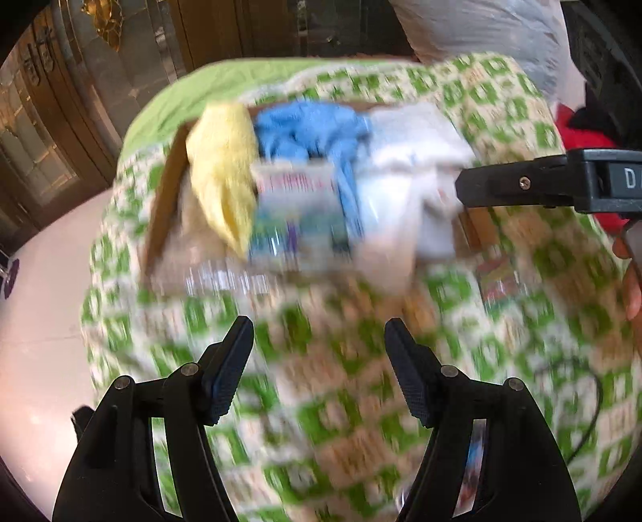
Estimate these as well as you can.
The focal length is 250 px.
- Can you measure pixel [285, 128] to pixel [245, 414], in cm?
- 26.0 cm
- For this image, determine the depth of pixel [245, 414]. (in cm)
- Depth: 15.5 cm.
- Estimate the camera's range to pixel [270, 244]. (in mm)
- It's roughly 172 mm from the lens.
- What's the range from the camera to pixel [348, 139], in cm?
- Roughly 20.8 cm.
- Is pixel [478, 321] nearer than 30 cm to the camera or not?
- yes
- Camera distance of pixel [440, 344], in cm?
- Roughly 18.1 cm.
